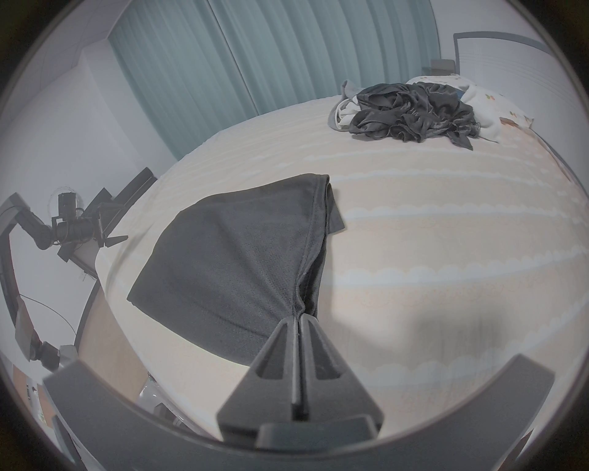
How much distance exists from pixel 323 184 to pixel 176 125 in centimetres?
247.9

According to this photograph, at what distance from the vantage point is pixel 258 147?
0.441m

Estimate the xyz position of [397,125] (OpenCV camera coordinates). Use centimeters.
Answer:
(19.5, -20.9, 23.1)

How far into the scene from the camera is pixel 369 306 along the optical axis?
0.365ft

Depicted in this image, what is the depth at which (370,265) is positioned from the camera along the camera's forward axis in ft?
0.431

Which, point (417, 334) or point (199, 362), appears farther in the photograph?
point (199, 362)

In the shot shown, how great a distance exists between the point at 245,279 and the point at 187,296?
0.078m

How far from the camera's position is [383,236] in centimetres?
14.4

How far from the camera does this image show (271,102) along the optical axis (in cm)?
122.7

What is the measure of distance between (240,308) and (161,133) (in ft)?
9.225

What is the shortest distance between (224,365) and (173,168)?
3.989ft

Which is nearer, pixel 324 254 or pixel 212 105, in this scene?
pixel 324 254

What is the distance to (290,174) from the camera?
0.267 meters

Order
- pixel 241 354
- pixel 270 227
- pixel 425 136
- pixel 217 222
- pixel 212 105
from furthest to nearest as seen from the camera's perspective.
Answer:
pixel 212 105, pixel 425 136, pixel 217 222, pixel 270 227, pixel 241 354

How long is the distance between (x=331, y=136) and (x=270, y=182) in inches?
7.94

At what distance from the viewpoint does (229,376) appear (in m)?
0.101

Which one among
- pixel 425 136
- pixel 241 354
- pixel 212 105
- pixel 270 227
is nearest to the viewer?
pixel 241 354

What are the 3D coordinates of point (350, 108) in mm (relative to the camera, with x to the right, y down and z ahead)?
(129, -291, 293)

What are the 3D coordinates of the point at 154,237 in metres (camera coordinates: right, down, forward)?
(-0.338, 0.004, 0.306)

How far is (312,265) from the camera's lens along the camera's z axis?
13.9 centimetres

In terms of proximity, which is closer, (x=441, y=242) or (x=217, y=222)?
(x=441, y=242)

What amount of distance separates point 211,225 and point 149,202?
624 millimetres

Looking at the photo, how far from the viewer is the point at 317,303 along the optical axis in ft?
0.407
